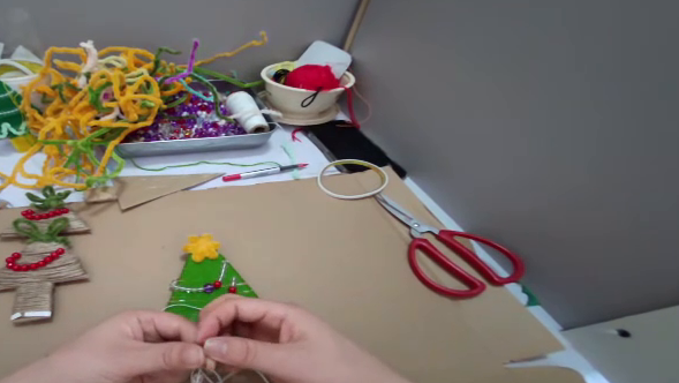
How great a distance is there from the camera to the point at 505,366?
0.381 m

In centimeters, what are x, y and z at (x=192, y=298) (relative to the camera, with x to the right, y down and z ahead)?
(-12.4, 12.8, 29.6)

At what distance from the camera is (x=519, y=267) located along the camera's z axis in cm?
44.8

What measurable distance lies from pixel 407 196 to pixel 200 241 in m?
0.272

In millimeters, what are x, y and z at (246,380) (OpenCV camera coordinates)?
(-68, 199, 271)

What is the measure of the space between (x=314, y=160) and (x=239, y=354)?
37.5 centimetres

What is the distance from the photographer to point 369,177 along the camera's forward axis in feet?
1.700

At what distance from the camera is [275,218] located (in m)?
0.421

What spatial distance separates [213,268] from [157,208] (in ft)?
0.413

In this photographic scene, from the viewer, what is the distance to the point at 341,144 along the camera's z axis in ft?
1.912

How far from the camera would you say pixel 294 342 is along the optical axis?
9.16 inches

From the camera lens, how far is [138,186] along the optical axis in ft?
1.288

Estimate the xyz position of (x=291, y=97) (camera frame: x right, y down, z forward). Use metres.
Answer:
(-0.069, -0.182, 0.545)

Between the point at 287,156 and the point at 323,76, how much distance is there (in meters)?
0.153

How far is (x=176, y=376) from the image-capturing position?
22.5 centimetres

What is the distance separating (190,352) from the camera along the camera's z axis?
19.8 centimetres
